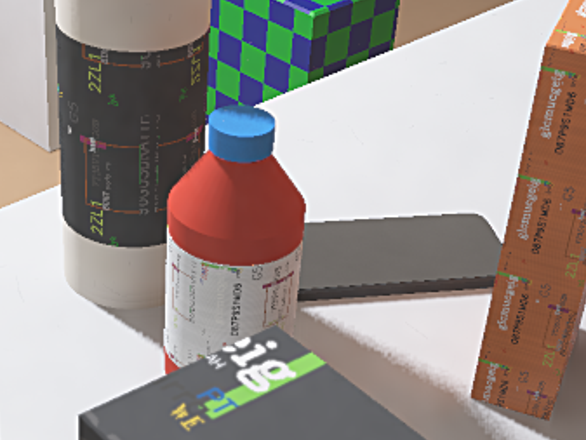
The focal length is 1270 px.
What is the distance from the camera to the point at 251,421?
342mm

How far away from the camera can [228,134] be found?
56.1 cm

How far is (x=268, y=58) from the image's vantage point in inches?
74.83

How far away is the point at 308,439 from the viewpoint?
0.338 m

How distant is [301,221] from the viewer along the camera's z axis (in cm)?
58.8

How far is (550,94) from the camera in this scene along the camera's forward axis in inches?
21.61

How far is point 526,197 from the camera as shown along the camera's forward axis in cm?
57.6
